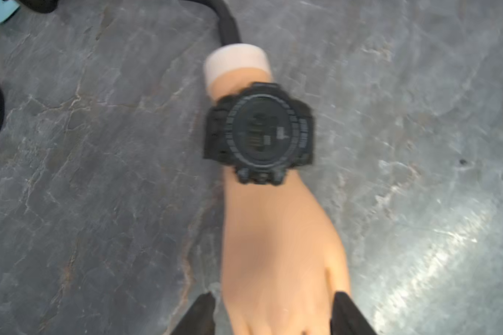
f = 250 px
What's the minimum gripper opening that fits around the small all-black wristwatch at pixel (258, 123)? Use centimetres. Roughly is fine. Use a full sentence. From the image, the width of the small all-black wristwatch at pixel (258, 123) is estimated at 6 cm.
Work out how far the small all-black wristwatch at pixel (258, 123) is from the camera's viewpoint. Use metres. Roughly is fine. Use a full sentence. The small all-black wristwatch at pixel (258, 123) is at a depth of 0.13 m.
